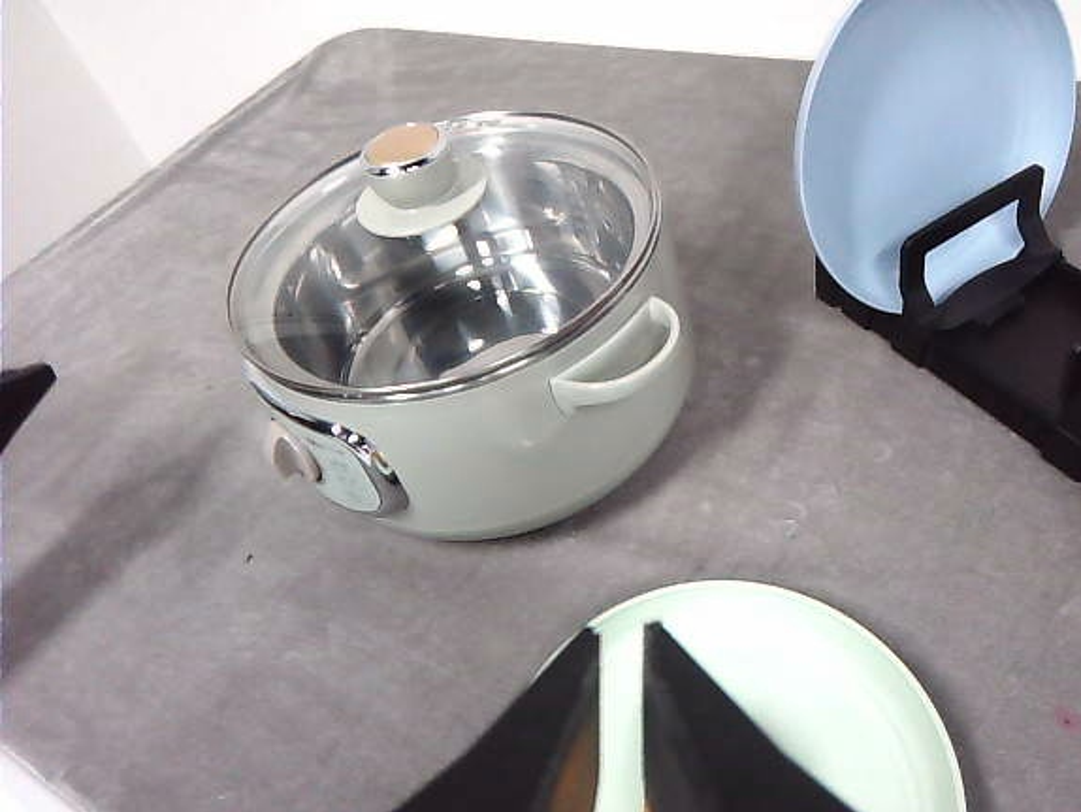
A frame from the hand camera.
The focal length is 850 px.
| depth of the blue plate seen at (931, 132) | 51 centimeters |
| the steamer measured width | 22 centimeters |
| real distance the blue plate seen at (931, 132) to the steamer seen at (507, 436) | 31 centimeters |
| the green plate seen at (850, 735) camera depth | 38 centimeters |
